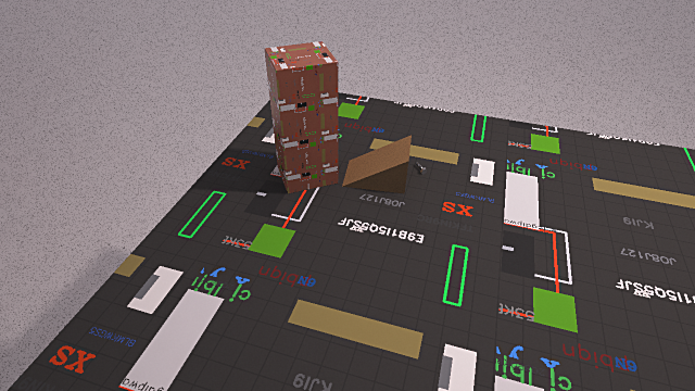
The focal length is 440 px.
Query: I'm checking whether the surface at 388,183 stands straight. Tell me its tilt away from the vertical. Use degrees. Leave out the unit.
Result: 0
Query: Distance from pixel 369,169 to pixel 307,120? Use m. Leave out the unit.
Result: 0.126
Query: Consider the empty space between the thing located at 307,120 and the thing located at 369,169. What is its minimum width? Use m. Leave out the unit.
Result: 0.007
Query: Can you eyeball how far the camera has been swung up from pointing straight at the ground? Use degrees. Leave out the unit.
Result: 49
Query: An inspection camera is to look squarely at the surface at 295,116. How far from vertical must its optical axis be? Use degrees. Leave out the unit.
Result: 90
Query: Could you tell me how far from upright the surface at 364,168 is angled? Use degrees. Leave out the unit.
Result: 57
